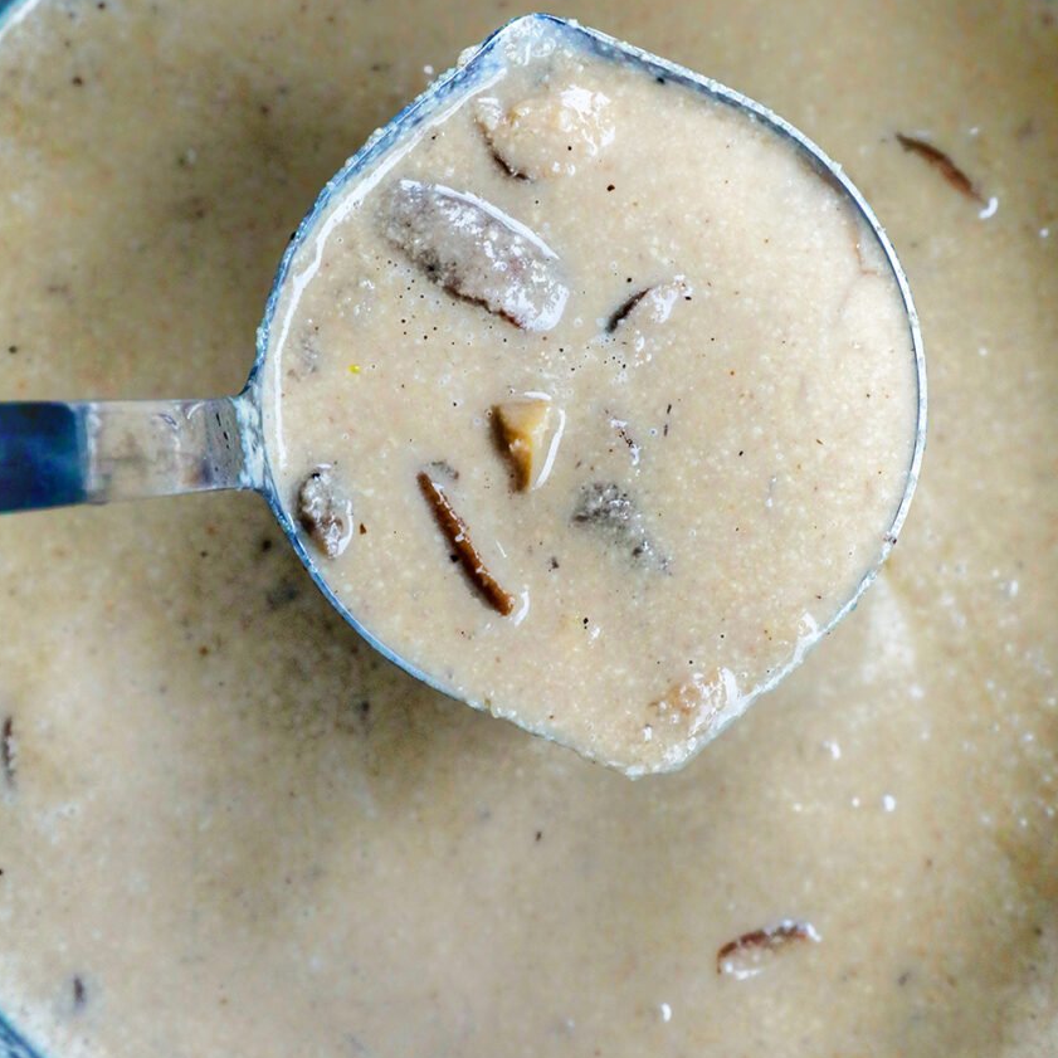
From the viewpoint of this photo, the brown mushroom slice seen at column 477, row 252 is 31 centimetres away.
